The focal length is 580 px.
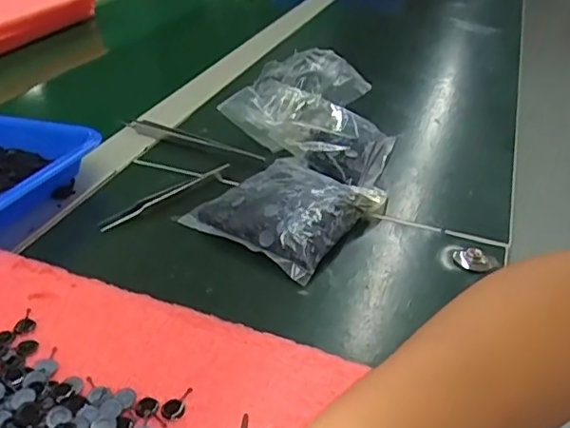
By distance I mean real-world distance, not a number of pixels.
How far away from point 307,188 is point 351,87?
18.1 centimetres

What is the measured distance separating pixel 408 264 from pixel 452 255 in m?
0.032

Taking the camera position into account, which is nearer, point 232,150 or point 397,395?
point 397,395

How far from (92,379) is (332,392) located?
0.379 feet

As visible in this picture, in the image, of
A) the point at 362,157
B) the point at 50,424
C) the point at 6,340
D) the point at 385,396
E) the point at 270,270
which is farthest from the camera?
the point at 362,157

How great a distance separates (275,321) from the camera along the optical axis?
337 mm

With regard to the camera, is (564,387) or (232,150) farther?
(232,150)

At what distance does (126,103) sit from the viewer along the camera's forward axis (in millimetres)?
1426

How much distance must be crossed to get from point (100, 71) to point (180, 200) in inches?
44.56

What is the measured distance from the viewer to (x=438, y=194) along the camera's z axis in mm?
449

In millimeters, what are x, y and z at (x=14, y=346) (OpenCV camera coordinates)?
(-138, 67, 294)

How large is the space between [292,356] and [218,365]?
1.48 inches

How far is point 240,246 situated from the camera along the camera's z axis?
37.3 centimetres

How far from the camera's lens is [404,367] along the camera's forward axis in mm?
222

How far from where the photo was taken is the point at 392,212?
16.85 inches

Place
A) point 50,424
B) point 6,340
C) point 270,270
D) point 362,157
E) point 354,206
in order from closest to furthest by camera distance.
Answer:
point 50,424, point 6,340, point 270,270, point 354,206, point 362,157

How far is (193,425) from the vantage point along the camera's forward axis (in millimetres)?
261

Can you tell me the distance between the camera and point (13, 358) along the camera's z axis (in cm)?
28.5

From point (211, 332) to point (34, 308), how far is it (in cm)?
10.0

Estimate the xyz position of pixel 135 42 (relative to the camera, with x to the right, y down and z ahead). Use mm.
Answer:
(-346, -397, 1338)

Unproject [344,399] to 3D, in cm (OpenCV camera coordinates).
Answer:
(2.1, 6.6, 20.5)

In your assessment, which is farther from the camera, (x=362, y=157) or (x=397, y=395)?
(x=362, y=157)

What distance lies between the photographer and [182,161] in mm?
485
